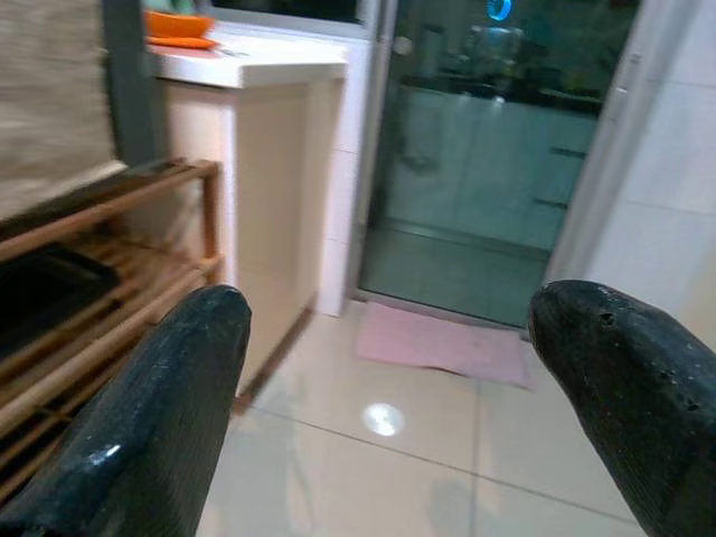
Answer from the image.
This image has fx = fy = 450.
Input: Tell me how far into the scene the surface at (371, 511) sits, measured from the camera.
Output: The surface at (371, 511) sits about 884 millimetres away.
Input: In this picture, how far from the camera is the surface at (651, 415)?
Output: 67 millimetres or so.
Input: What is the depth value of the surface at (427, 517)?
Output: Looks like 885 millimetres.
Input: delta depth the surface at (335, 205) vs the surface at (19, 414)?
Output: About 792 millimetres further away.
Input: Need depth of the surface at (646, 363) from the camera.
Output: It's roughly 68 millimetres from the lens.
